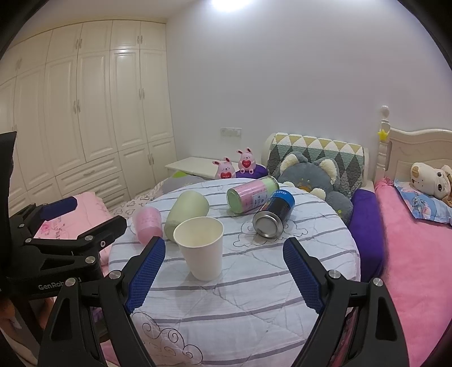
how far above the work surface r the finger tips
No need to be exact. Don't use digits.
one hundred forty-one millimetres

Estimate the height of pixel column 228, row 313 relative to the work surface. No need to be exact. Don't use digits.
zero millimetres

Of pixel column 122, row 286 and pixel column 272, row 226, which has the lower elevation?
pixel column 272, row 226

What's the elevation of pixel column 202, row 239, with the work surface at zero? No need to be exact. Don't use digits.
forty-five millimetres

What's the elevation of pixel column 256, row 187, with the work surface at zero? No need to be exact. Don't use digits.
fifty-five millimetres

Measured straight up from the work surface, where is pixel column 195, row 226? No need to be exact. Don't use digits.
sixty-nine millimetres

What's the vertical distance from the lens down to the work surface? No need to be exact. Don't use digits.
two hundred twenty-nine millimetres

